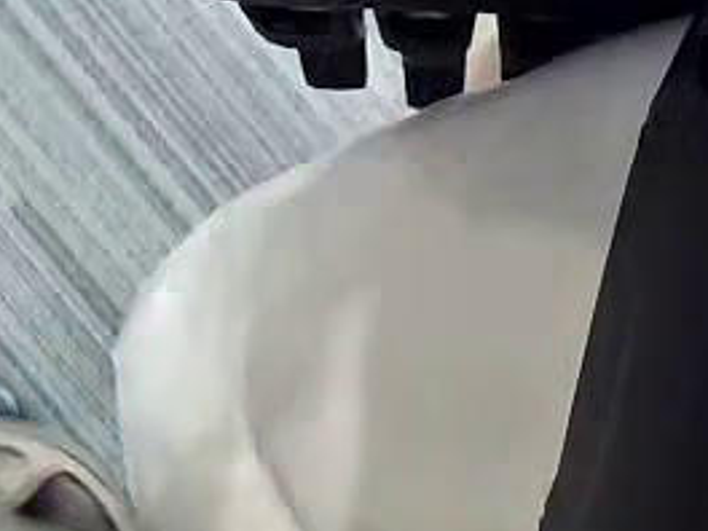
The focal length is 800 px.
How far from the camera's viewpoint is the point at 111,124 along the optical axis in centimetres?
67.0

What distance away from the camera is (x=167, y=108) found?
0.670 metres

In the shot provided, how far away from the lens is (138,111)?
0.670 m

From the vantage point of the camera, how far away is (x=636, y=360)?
61 millimetres

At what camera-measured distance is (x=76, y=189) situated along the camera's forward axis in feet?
2.200

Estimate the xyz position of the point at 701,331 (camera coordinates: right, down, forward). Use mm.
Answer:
(25, 5, 55)

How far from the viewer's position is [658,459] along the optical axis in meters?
0.059

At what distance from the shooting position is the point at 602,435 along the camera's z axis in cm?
6.6

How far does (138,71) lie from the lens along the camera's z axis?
26.36 inches

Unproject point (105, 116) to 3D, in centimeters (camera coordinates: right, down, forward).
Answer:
(-19.4, -12.0, 67.0)

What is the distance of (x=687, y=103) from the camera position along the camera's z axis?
5.6 cm
